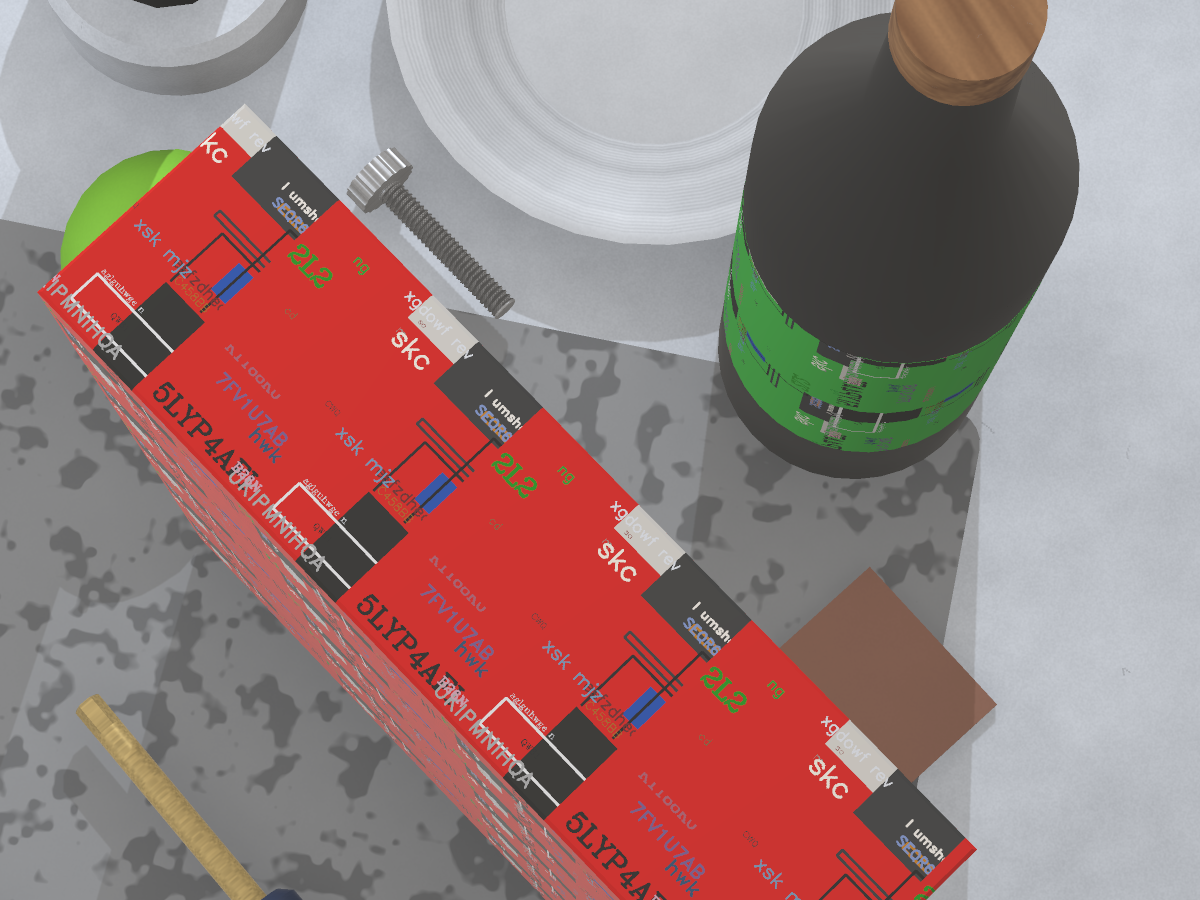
The z-distance from the camera to the bottle seen at x=893, y=231 is 74.0 cm.
Measured from the camera, the bolt seen at x=391, y=192 is 95.4 cm away.
The depth of point x=809, y=156 is 74.8 cm.
